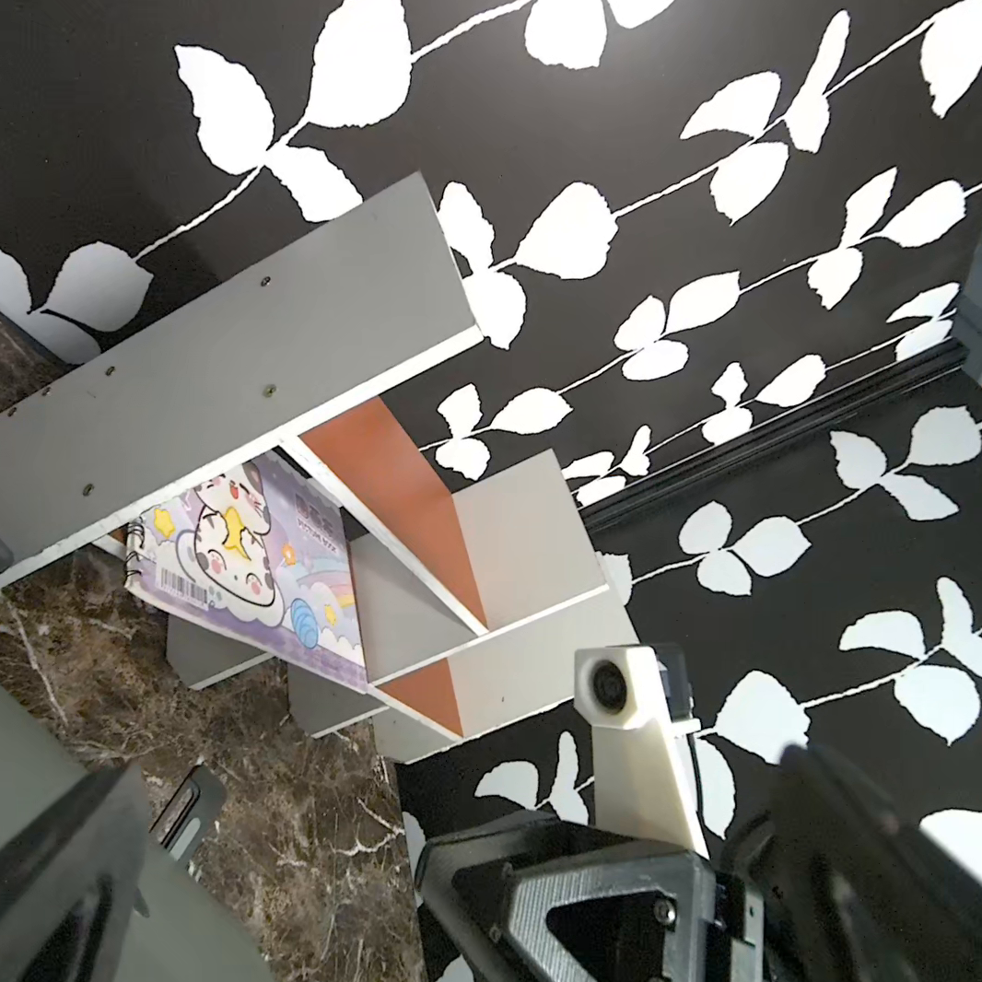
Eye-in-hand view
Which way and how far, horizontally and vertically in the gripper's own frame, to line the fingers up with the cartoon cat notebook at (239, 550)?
150mm to the left, then 189mm down
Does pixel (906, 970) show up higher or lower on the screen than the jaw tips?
lower
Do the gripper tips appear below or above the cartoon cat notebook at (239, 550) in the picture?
below
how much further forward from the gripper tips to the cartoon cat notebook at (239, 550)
314mm
